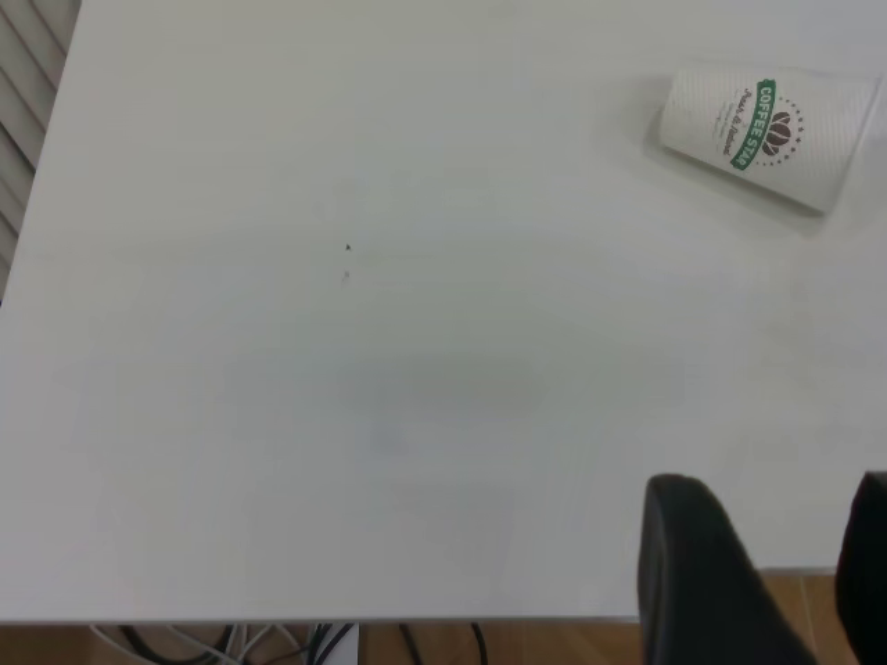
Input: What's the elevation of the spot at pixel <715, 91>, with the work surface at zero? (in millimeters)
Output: Its height is 39 mm.
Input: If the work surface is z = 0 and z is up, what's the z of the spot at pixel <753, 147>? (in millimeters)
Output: It's 35 mm up.
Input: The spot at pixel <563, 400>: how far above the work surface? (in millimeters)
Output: It's 0 mm up.
